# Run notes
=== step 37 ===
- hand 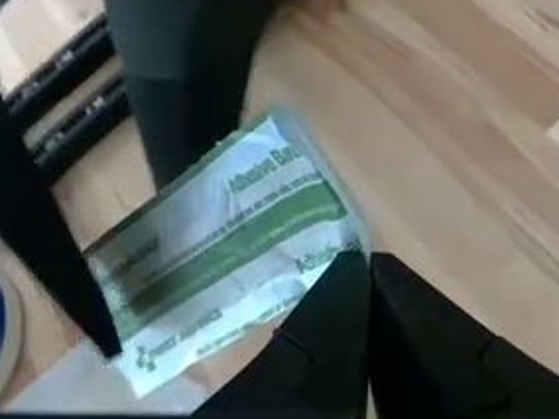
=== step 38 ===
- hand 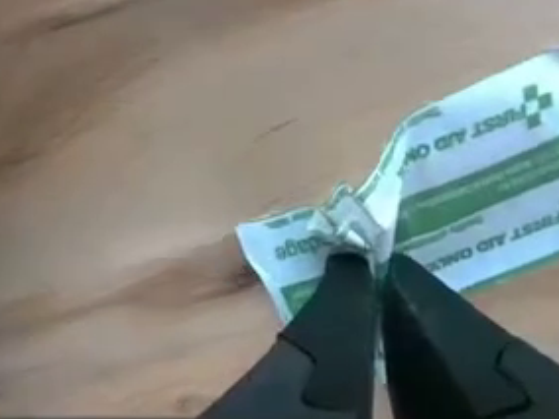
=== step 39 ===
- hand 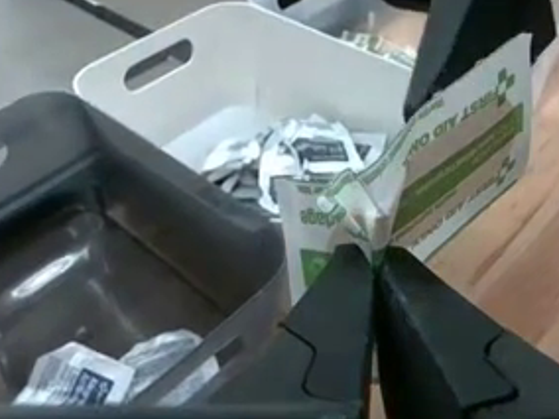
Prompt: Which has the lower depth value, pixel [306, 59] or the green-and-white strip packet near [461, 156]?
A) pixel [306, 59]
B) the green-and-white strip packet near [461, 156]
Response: B

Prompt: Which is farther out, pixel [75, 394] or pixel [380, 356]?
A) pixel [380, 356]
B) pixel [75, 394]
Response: B

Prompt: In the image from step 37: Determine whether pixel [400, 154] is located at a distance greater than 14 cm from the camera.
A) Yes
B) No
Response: A

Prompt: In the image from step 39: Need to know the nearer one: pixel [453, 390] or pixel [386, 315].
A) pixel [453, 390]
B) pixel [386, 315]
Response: A

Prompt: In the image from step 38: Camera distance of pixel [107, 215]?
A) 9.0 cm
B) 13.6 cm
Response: A

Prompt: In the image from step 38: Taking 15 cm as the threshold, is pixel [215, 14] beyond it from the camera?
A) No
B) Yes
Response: A

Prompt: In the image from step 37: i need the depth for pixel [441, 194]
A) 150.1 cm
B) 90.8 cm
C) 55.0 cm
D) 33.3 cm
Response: D

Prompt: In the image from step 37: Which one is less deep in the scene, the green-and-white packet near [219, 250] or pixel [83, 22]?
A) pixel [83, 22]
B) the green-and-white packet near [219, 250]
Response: B

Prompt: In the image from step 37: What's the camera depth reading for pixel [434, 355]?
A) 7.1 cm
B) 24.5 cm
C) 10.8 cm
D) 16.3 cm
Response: A

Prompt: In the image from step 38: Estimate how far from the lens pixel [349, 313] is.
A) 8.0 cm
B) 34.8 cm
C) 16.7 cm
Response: A

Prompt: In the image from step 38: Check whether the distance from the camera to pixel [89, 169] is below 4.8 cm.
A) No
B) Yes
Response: A

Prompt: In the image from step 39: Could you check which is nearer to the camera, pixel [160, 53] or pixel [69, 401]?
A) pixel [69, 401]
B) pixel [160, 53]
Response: A

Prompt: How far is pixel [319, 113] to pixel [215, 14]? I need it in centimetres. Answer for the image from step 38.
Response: 1.8 cm.

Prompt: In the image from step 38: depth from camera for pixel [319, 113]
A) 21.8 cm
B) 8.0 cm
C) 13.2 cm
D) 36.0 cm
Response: B

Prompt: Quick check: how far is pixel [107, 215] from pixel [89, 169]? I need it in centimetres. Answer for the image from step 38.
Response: 0.7 cm.

